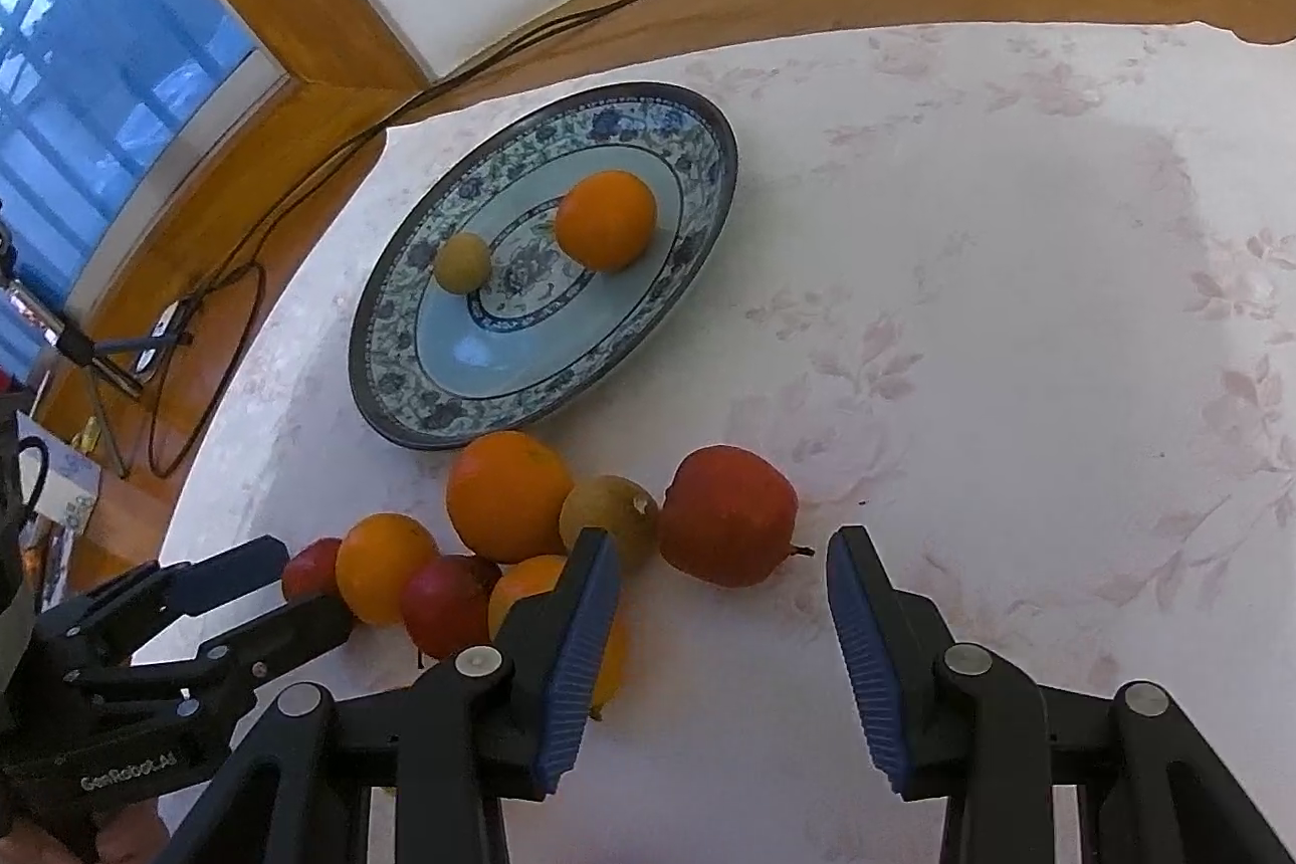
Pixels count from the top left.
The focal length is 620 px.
Operator: Using a heat-style depth colormap where near is light and far is dark, would the small yellow-brown fruit near (463, 255) or the red fruit near (725, 523) be the lighter patch? Pick the small yellow-brown fruit near (463, 255) or the red fruit near (725, 523).
(1) the red fruit
(2) the small yellow-brown fruit
Robot: (1) the red fruit
Operator: Suppose someone exchanges the positions of the red fruit near (725, 523) and the small yellow-brown fruit near (463, 255); where would the red fruit near (725, 523) sit relative to the small yellow-brown fruit near (463, 255) in the photo, left or right?
(1) right
(2) left
Robot: (2) left
Operator: With a horizontal ruler's zero at the left edge of the photo, which has the smaller reading, the red fruit near (725, 523) or the small yellow-brown fruit near (463, 255)?
(1) the small yellow-brown fruit
(2) the red fruit
Robot: (1) the small yellow-brown fruit
